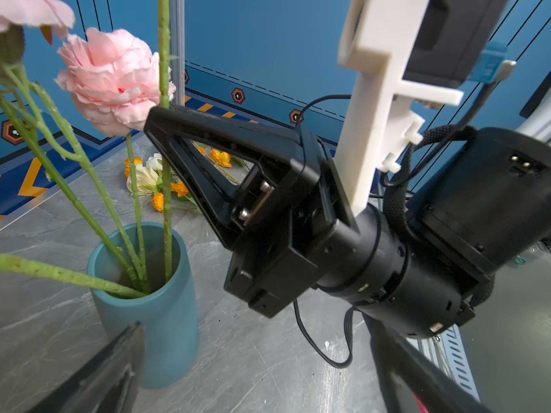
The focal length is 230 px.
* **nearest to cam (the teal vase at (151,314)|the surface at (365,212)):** the surface at (365,212)
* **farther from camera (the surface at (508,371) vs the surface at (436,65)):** the surface at (508,371)
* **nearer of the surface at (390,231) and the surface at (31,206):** the surface at (390,231)
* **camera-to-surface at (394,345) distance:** 8.8 cm
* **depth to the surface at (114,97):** 14.3 cm
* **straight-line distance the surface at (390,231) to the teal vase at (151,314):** 17.6 cm
